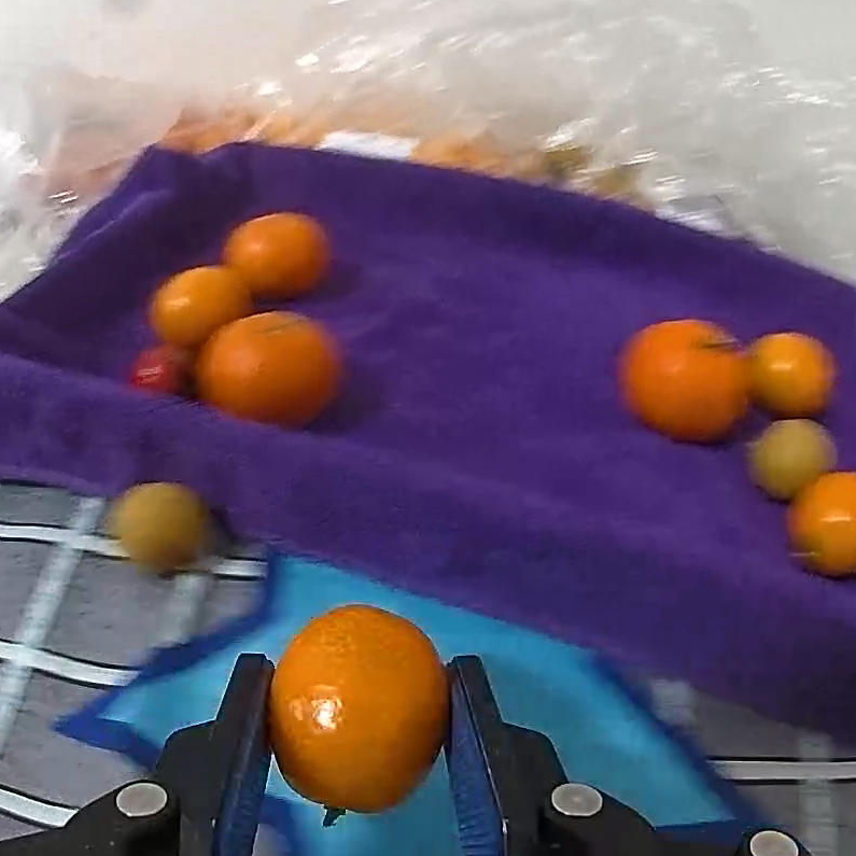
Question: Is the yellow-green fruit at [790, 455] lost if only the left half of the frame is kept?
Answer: Yes

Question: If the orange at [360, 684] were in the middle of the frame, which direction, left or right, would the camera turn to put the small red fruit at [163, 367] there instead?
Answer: Left

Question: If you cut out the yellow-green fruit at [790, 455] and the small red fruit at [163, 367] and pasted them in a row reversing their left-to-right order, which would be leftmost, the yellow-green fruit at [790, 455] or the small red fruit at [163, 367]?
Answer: The yellow-green fruit

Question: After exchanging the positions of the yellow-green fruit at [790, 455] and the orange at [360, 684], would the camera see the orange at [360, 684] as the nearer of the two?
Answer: No

